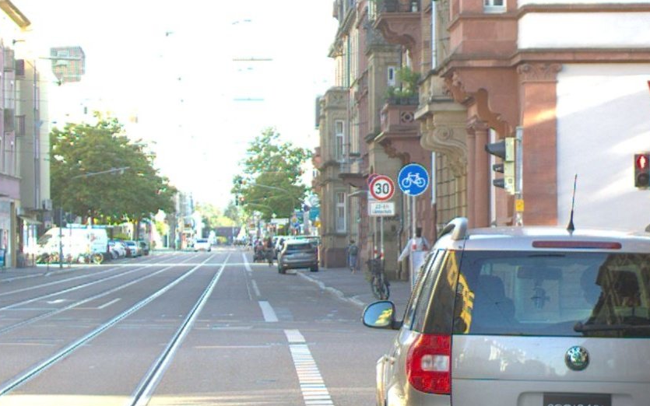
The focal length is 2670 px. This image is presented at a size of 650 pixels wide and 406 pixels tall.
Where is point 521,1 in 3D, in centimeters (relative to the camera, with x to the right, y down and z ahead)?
(369, -376, 5039)

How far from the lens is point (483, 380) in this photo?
12418 millimetres

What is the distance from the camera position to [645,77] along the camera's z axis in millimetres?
48523

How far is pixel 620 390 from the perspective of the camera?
1237 cm

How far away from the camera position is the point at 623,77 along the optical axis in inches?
1911

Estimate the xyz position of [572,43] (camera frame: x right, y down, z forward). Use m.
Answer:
(4.48, -2.86, 48.41)

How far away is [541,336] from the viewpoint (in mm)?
12340

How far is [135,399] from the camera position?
25570mm

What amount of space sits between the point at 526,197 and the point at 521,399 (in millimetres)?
40811

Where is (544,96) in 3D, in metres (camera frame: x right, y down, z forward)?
(4.11, -1.99, 49.99)

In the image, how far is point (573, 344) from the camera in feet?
40.5

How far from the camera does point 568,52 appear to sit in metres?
48.4

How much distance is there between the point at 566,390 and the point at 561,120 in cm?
3627

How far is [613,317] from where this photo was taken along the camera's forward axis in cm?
1246
